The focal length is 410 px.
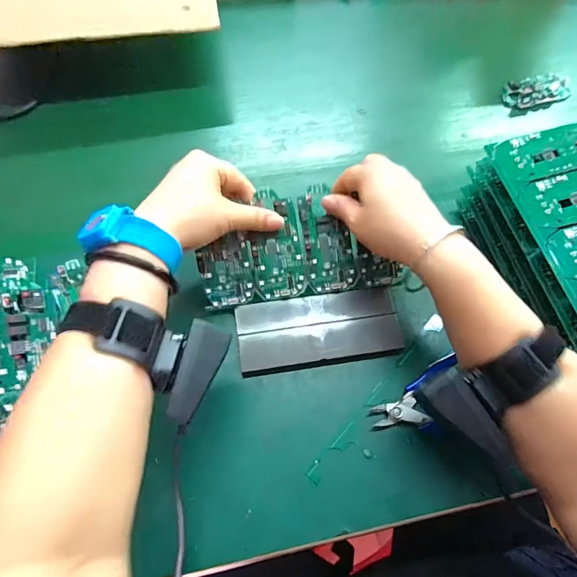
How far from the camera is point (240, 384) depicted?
357 millimetres

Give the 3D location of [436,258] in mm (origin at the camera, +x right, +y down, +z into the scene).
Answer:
(108, -20, 290)

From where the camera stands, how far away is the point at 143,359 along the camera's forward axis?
0.822 feet

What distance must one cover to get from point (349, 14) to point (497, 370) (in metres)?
0.597

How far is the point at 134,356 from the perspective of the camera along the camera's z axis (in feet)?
0.809

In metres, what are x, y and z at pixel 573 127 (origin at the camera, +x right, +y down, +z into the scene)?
(0.251, -0.139, 0.356)

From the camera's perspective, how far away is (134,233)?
0.919ft

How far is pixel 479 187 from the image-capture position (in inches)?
15.25

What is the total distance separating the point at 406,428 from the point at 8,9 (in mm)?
573

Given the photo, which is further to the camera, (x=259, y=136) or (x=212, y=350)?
(x=259, y=136)

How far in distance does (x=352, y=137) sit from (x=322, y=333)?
265 millimetres

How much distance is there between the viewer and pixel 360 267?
0.386 metres

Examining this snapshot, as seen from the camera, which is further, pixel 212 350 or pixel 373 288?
pixel 373 288

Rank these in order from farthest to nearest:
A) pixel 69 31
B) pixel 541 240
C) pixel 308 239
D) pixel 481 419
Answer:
pixel 69 31, pixel 308 239, pixel 541 240, pixel 481 419

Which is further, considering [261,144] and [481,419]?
[261,144]

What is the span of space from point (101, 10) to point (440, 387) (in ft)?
1.675

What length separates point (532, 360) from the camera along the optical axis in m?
0.256

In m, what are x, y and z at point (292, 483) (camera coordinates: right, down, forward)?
(0.004, 0.163, 0.322)

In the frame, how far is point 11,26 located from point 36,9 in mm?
32

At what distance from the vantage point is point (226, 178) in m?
0.354

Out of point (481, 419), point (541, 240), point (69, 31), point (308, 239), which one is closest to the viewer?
point (481, 419)

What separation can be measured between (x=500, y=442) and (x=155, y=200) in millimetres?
299

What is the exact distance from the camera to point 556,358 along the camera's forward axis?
25.5 cm
